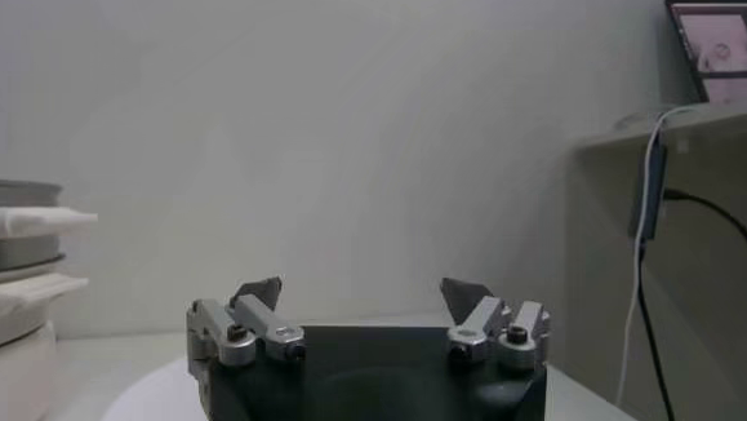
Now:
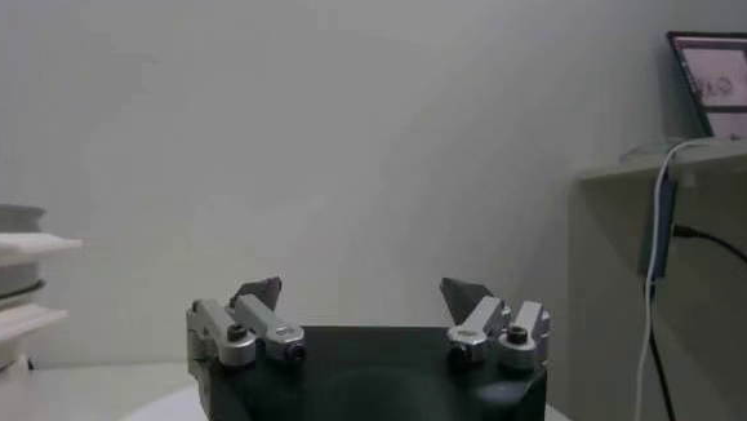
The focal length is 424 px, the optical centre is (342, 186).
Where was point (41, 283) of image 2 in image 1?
[62, 255]
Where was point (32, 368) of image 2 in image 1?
[56, 335]
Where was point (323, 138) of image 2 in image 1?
[323, 113]
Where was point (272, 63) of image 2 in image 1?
[271, 40]
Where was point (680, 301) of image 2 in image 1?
[673, 264]
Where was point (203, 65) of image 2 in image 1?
[203, 43]
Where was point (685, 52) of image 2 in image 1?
[683, 19]
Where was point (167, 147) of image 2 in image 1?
[171, 126]
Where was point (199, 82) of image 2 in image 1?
[200, 60]
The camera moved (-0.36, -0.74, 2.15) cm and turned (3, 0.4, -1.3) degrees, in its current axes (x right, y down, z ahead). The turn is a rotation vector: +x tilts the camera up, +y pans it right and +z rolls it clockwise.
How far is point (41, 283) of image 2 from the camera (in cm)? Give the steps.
In image 1: (62, 255)
Lens distortion: small
Without the rotation = (62, 255) rotated by (-3, -0.4, 1.3) degrees = (53, 272)
Shift in x = 53 - 41 = 12 px
Pixels from centre = 53 - 342 = -289 px
Depth = (focal length * move right - pixels from centre * move ahead) / shift = (424 * (-0.36) - (-289) * 2.15) / 12 = (-152.64 - (-621.35)) / 12 = 468.71 / 12 = 39.1 cm
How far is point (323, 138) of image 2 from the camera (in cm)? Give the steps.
In image 1: (323, 113)
Lens distortion: small
Without the rotation = (323, 113) rotated by (-3, -0.4, 1.3) degrees = (322, 135)
Shift in y = 135 - 138 = -3 px, too small to triangulate
Estimated depth: about 71.3 cm
